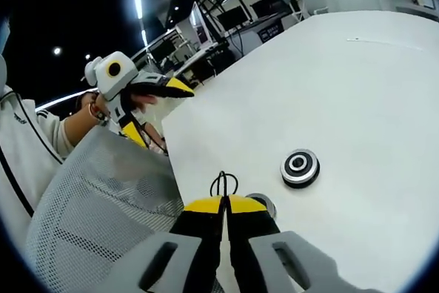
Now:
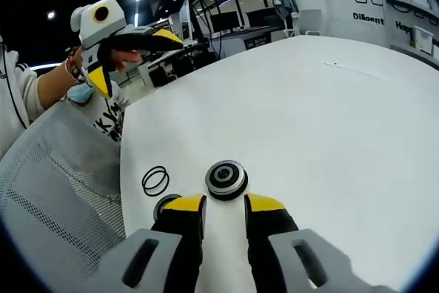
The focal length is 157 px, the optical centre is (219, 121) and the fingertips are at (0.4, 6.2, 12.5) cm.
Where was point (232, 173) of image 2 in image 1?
[306, 162]
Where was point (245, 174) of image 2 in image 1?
[317, 162]
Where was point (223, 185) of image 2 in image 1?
[298, 174]
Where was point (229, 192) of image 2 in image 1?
[306, 179]
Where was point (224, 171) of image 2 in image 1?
[298, 160]
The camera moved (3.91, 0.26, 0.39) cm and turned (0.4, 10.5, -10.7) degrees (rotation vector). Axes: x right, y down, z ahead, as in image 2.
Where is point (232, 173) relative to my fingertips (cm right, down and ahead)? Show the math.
In image 1: (306, 162)
Lens distortion: too large to triangulate
Depth by eye ~ 15.0 cm
Right of the camera ~ 1.3 cm
Down from the camera ~ 5.2 cm
Offset = (right, down, depth) - fingertips = (1.3, 5.2, 15.0) - (0.4, 6.2, 12.5) = (0.9, -1.0, 2.5) cm
Between the fingers? no
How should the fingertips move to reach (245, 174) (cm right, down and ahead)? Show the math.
In image 1: (317, 162)
Lens distortion: too large to triangulate
Depth by eye ~ 15.5 cm
Right of the camera ~ 2.7 cm
Down from the camera ~ 5.5 cm
Offset = (right, down, depth) - fingertips = (2.7, 5.5, 15.5) - (0.4, 6.2, 12.5) = (2.3, -0.7, 3.0) cm
Between the fingers? no
